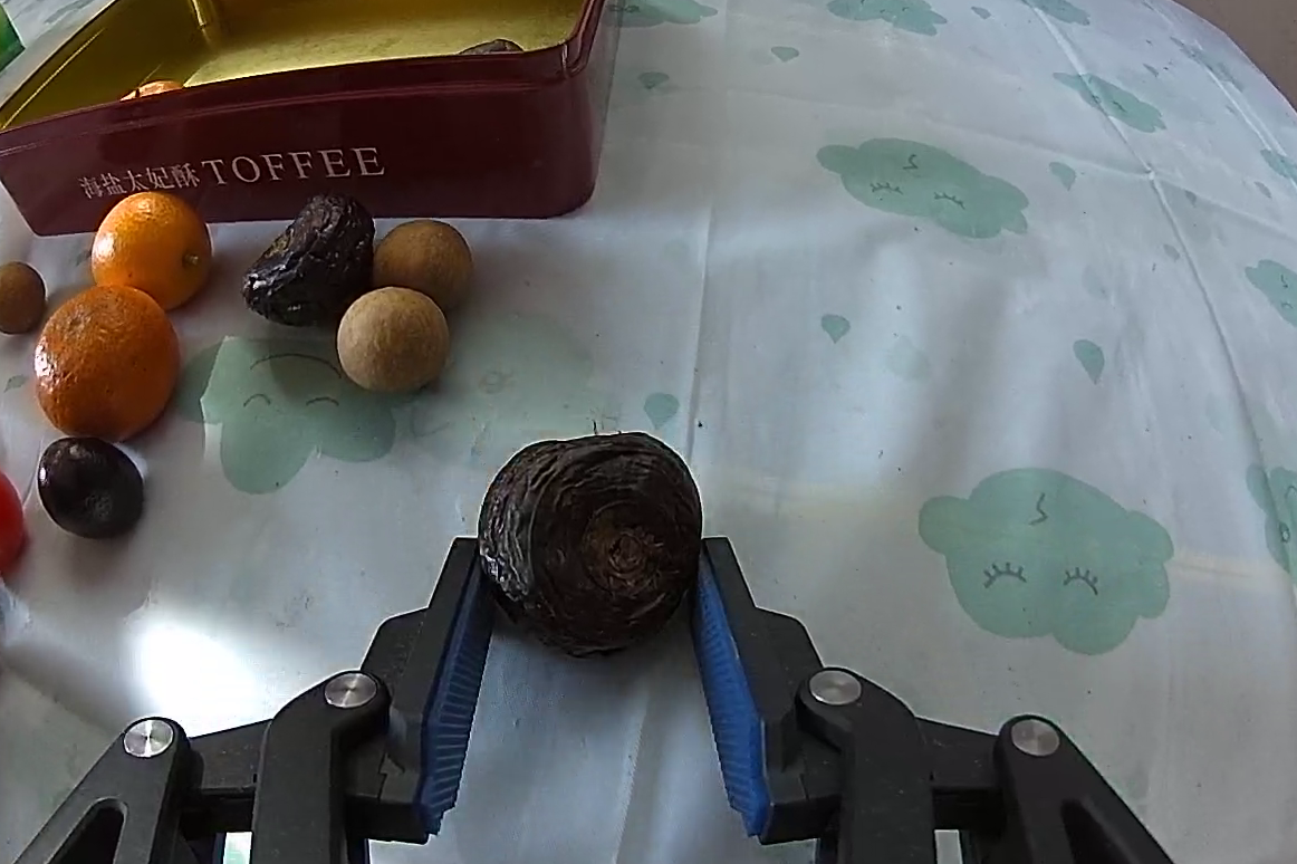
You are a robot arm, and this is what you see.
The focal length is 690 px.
> After swapping the positions of the large dark wrinkled fruit seen at (x=589, y=525) and the tan fruit seen at (x=391, y=334) in an editor, which side of the large dark wrinkled fruit seen at (x=589, y=525) is the tan fruit seen at (x=391, y=334) on, left or right?
right
> If y increases upward from the bottom of the image, is the y of the tan fruit seen at (x=391, y=334) minus the y of the large dark wrinkled fruit seen at (x=589, y=525) negative or positive?
positive
> With a gradient filter shading the lower part of the frame, which of the tan fruit seen at (x=391, y=334) or the large dark wrinkled fruit seen at (x=589, y=525) receives heavier shading?
the large dark wrinkled fruit
> Which side edge of the image does the tan fruit seen at (x=391, y=334) fail to be nearer to than the large dark wrinkled fruit seen at (x=589, y=525), right or left?
right
